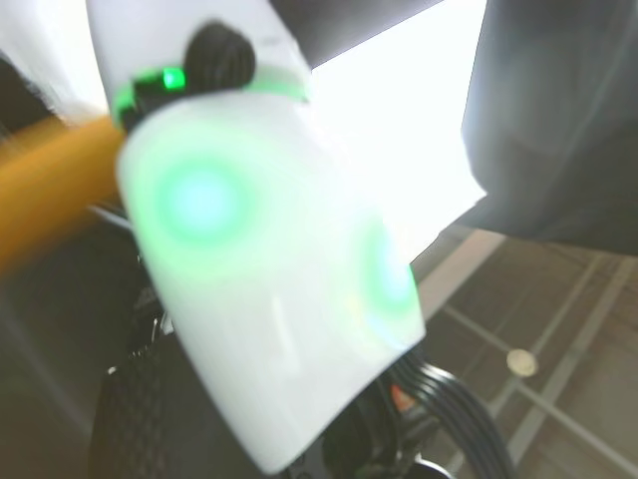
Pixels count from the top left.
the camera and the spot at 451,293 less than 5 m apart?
yep
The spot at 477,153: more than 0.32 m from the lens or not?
yep
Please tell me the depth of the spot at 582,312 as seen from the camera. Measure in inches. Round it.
102 in
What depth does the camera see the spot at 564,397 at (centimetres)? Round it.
219 cm
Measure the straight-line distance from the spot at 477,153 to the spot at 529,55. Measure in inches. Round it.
9 in
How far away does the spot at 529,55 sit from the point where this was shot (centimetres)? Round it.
70 cm
